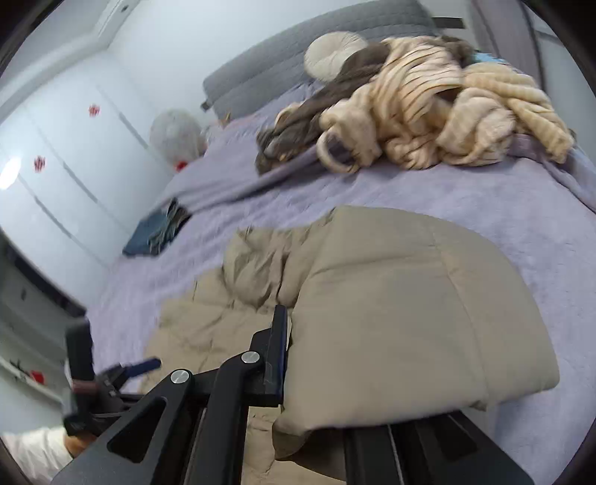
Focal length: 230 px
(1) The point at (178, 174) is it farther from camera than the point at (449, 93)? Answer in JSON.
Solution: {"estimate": true}
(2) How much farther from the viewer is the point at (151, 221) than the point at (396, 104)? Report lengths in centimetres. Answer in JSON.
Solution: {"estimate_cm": 60}
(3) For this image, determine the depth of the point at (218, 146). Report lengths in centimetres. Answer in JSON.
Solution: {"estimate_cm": 121}
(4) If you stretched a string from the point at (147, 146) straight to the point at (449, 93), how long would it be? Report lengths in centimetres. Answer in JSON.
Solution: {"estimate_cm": 230}
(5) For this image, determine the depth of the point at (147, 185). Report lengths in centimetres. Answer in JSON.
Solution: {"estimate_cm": 176}
